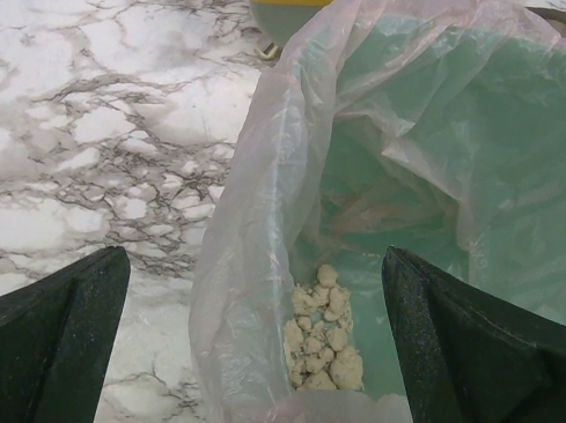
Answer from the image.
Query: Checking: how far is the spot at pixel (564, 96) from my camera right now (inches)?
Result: 9.7 in
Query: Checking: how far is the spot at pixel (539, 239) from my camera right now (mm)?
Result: 299 mm
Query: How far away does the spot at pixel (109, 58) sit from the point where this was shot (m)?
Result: 0.480 m
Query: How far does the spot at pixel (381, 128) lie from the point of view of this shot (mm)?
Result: 255 mm
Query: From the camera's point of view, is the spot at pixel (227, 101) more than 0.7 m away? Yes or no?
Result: no
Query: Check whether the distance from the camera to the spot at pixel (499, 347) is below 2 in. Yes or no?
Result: no
